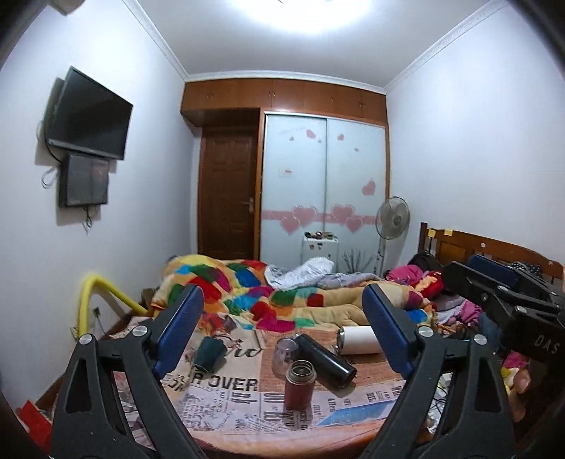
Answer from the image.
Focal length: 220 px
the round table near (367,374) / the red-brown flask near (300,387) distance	23 centimeters
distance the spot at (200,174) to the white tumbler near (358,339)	300 centimeters
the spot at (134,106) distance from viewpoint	127 centimeters
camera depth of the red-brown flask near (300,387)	33 centimeters
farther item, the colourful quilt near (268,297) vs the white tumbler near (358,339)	the colourful quilt
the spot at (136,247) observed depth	158 centimeters
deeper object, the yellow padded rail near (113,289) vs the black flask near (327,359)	the yellow padded rail
